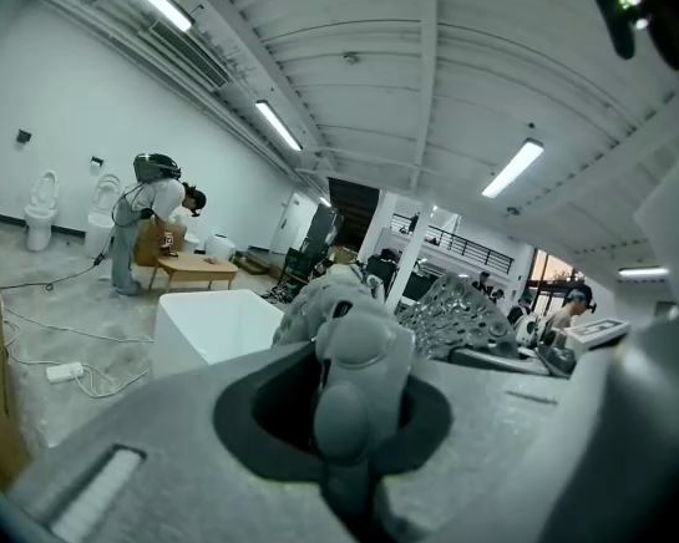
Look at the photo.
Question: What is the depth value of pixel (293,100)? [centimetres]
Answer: 181.2 centimetres

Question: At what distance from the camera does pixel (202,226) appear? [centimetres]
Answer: 301.3 centimetres

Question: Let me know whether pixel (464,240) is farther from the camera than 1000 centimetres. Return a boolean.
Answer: False

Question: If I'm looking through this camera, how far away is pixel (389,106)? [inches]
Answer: 64.3 inches

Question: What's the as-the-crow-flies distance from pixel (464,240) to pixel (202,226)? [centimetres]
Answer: 952.8 centimetres

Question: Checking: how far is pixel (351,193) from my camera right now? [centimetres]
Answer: 421.9 centimetres

